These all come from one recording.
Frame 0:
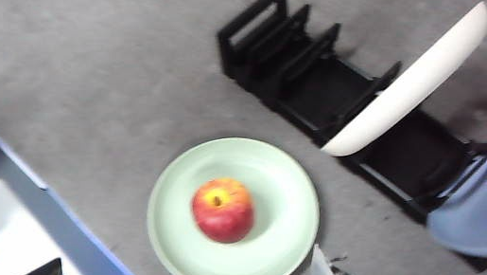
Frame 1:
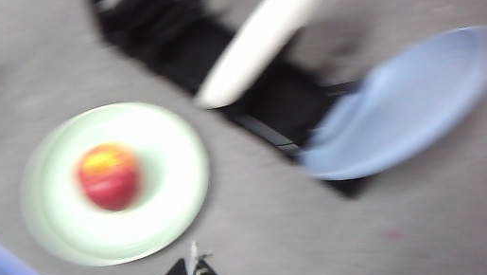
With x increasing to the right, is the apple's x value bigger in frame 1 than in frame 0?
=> no
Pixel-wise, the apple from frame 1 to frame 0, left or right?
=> right
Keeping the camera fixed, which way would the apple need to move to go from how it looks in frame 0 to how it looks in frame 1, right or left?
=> left
